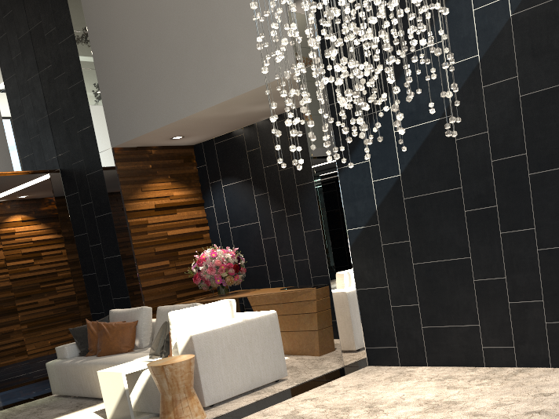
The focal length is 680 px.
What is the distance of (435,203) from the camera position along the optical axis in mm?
5662

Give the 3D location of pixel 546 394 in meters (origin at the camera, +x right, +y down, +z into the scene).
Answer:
(1.78, 1.22, 4.35)

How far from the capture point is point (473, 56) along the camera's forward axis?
5373 mm

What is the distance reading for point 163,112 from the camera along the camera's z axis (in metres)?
8.02

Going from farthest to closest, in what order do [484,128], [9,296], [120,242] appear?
[9,296] → [120,242] → [484,128]

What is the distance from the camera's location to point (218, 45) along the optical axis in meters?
7.29

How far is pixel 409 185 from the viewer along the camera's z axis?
5.83 m

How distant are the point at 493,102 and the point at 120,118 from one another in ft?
16.0

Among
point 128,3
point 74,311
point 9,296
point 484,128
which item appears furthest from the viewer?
point 74,311

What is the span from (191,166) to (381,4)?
4961 mm

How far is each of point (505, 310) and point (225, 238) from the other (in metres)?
4.90

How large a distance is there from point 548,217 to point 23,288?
9684mm

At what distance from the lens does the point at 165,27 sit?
25.8ft

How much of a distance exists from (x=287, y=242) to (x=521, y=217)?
3.91 meters

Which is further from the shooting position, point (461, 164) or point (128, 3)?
point (128, 3)

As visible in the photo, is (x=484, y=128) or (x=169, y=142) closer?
(x=484, y=128)

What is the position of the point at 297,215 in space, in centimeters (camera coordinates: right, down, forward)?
(23, 8, 849)

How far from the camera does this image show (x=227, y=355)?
228 inches

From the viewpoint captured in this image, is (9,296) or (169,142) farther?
(9,296)

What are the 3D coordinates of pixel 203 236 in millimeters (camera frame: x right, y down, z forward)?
(-1061, 390, 9614)

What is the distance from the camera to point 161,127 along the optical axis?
26.5 feet

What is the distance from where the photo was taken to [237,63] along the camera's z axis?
23.4 ft

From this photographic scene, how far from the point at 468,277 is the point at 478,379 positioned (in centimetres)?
86
